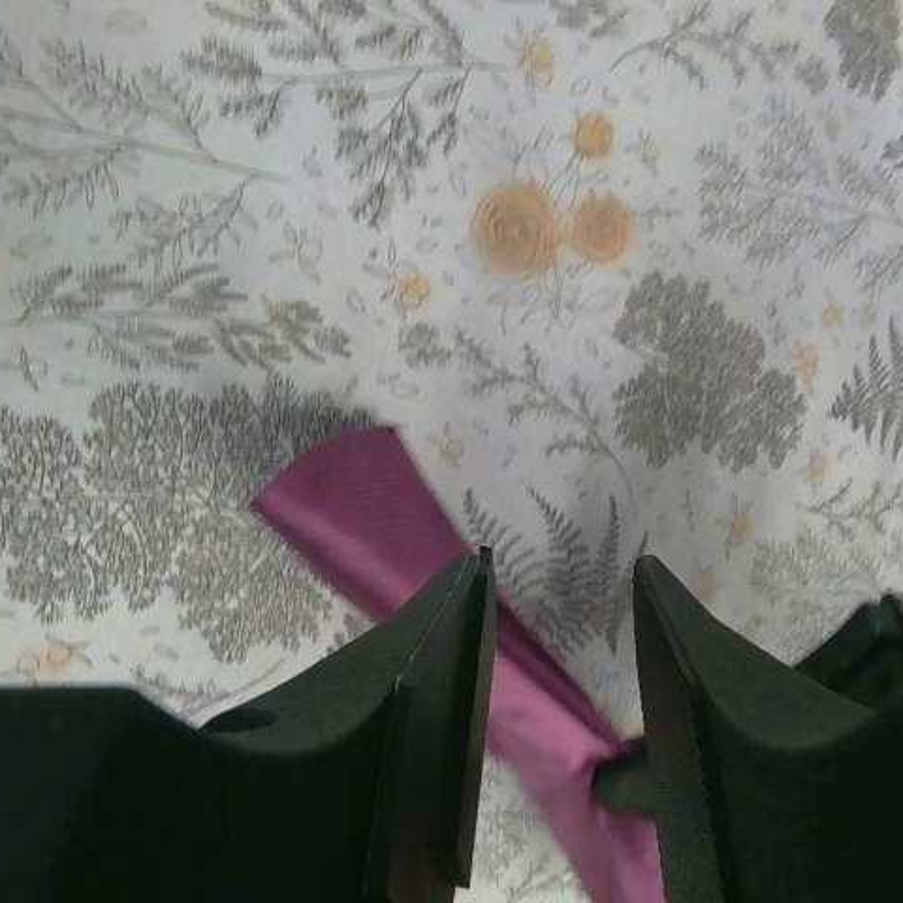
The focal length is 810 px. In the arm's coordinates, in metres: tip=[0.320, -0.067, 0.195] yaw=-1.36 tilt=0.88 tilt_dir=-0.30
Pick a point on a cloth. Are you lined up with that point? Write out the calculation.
Cloth: at (728, 258)
Where the gripper would land, going straight down: (318, 454)
Gap right in the image ≈ 0.196 m
Gap up in the image ≈ 0.083 m
Image right, in the arm's axes = (cos(yaw), sin(yaw)) = (cos(-1.36), sin(-1.36)) = (0.209, -0.978)
Image up, in the arm's axes = (-sin(yaw), cos(yaw)) = (0.978, 0.209)
Move = gap right × image right + gap up × image up = 0.196 × (0.209, -0.978) + 0.083 × (0.978, 0.209) = (0.122, -0.174) m
Goal = tip + move = (0.320, -0.067) + (0.122, -0.174) = (0.442, -0.241) m
Length of the move = √(0.122² + (-0.174)²) = 0.213 m
Lined up (within 0.02 m)? 0.213 ≥ 0.02, so no
